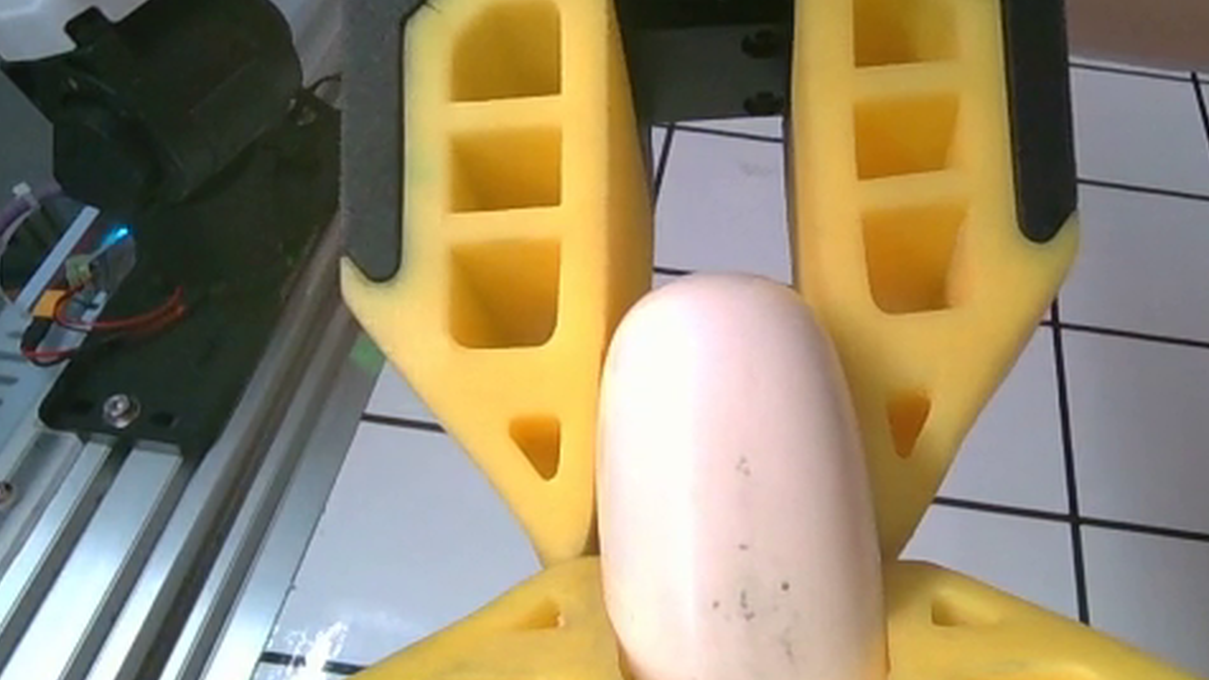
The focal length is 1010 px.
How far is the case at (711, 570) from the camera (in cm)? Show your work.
Real size ≈ 2.1 cm
Edges: (604, 578), (878, 558)
Size in the image = √((878 − 604)² + (578 − 558)²) = 275 px
Depth = focal length × real size ÷ size in the image = 1010 × 2.1 ÷ 275 = 7.7 cm
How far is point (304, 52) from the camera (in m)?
0.564
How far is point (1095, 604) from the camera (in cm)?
38.8
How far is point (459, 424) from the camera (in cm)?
9.3
